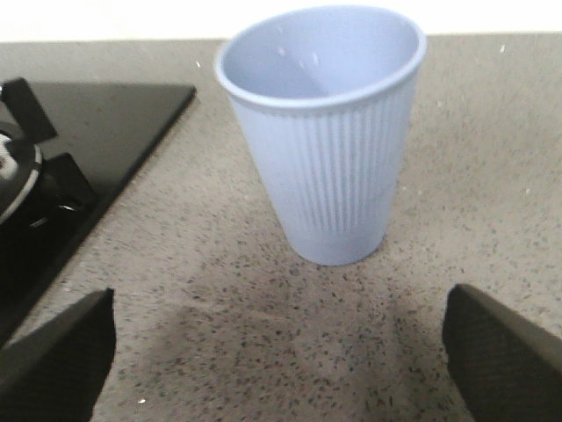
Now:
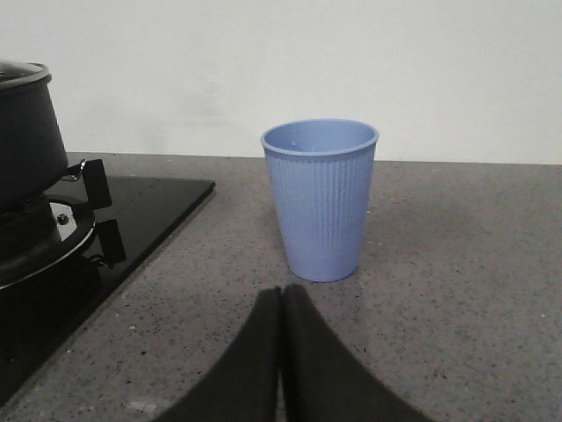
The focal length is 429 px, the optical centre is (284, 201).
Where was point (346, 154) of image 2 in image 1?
[363, 104]
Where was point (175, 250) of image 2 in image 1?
[138, 204]
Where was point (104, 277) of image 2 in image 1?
[40, 259]
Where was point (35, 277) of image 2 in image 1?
out of view
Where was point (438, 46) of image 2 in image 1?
out of view
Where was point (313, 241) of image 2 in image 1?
[315, 225]
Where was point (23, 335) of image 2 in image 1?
out of view
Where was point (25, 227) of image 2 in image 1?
out of view
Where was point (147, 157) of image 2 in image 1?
[117, 46]
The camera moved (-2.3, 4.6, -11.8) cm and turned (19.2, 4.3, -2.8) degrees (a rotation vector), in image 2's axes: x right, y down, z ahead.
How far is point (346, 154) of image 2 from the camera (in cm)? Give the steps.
Match in image 1: (363, 104)
Lens distortion: small
Corrected for the turn = (363, 104) rotated by (-19.2, -4.3, 2.8) degrees = (330, 253)
Disparity in y = 253 - 154 = 99 px
Pixels from centre = 253 - 201 = 52 px
Depth = (focal length × move down - pixels from centre × move ahead) / disparity = (429 × 4.6 - 52 × (-11.8)) / 99 = (1973.4 - (-613.6)) / 99 = 2587 / 99 = 26.1 cm
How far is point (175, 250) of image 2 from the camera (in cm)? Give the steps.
Match in image 1: (138, 204)
Lens distortion: small
Corrected for the turn = (138, 204) rotated by (-19.2, -4.3, 2.8) degrees = (87, 347)
Disparity in y = 347 - 250 = 97 px
Pixels from centre = 347 - 201 = 146 px
Depth = (focal length × move down - pixels from centre × move ahead) / disparity = (429 × 4.6 - 146 × (-11.8)) / 97 = (1973.4 - (-1722.8)) / 97 = 3696.2 / 97 = 38.1 cm
